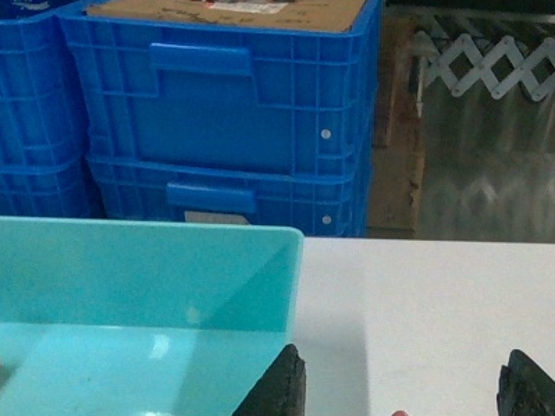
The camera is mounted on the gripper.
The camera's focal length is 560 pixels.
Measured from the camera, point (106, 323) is forty-eight centimetres away.
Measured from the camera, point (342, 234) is sixty-nine centimetres away.
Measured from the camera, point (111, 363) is forty-four centimetres away.
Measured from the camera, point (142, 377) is forty-three centimetres away.
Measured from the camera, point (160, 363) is forty-four centimetres away.
